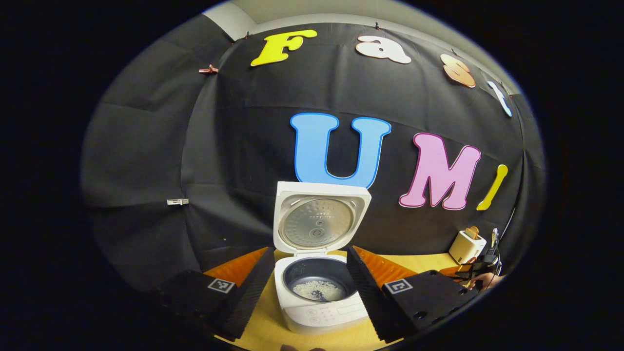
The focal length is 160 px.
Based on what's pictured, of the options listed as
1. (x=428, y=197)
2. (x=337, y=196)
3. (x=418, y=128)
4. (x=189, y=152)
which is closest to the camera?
(x=337, y=196)

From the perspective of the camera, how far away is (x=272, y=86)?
1.643 ft

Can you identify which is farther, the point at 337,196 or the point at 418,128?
the point at 418,128

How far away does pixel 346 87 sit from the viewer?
1.478 ft

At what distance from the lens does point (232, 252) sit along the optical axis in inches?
26.36

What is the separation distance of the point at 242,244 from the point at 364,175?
0.711m

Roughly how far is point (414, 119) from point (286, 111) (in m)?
0.457

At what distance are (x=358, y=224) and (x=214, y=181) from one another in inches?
24.40

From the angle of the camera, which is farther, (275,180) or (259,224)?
(259,224)

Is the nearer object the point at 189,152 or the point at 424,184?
the point at 424,184

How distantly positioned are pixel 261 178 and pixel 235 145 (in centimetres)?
19.9

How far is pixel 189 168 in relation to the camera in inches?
20.61

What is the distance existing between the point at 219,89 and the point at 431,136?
931 mm

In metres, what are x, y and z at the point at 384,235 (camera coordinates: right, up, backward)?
(0.307, -0.270, -0.559)

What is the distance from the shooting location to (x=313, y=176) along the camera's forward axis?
543 millimetres

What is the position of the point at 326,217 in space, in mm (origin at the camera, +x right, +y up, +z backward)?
(39, -113, -391)

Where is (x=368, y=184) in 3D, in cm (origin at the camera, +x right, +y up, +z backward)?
(19.7, -2.1, -50.9)

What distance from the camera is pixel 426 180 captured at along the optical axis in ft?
1.474

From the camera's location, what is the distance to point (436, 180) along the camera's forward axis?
43.8 cm

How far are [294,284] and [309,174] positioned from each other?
42.3 centimetres

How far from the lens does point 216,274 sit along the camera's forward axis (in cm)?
7.7

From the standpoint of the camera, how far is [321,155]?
0.521 m

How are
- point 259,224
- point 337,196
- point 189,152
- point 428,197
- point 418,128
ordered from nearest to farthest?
1. point 337,196
2. point 418,128
3. point 428,197
4. point 189,152
5. point 259,224
